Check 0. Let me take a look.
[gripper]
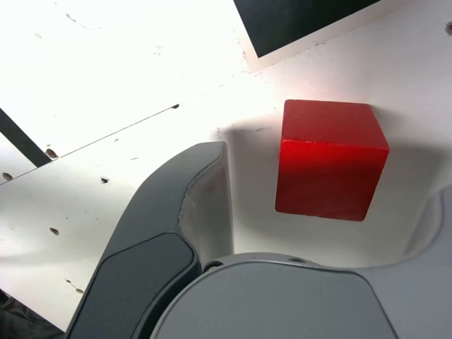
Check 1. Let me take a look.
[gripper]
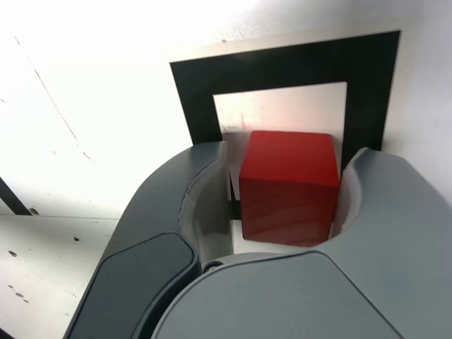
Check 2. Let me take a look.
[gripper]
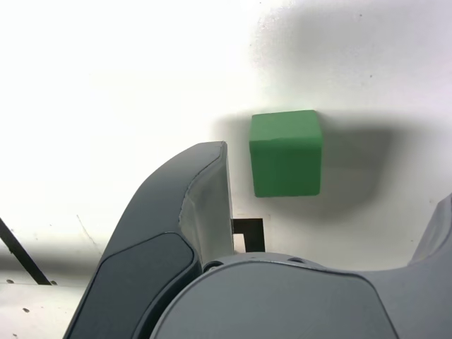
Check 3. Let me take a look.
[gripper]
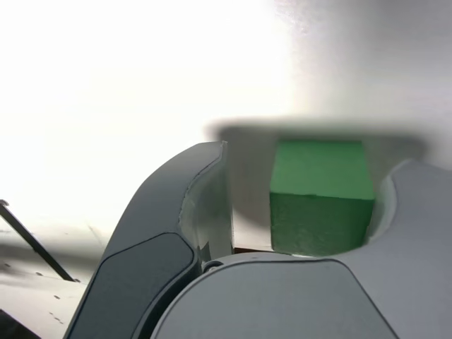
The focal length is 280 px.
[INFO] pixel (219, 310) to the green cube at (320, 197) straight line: 6.4 cm
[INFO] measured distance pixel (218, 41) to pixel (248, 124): 4.2 cm
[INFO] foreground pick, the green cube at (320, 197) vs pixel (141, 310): Pixel (141, 310)
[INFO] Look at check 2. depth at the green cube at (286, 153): 15.0 cm
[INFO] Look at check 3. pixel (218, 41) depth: 11.8 cm
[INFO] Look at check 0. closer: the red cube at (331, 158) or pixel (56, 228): The red cube at (331, 158)
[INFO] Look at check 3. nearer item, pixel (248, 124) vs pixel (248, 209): Pixel (248, 124)
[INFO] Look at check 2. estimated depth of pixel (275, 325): 4.9 cm
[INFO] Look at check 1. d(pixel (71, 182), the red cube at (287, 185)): 16.4 cm
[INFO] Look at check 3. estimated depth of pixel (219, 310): 5.3 cm
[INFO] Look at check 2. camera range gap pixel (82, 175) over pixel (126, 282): 17.2 cm
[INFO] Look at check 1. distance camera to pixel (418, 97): 11.7 cm
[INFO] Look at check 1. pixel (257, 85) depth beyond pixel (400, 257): 7.0 cm
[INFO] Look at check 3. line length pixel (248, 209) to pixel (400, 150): 9.1 cm
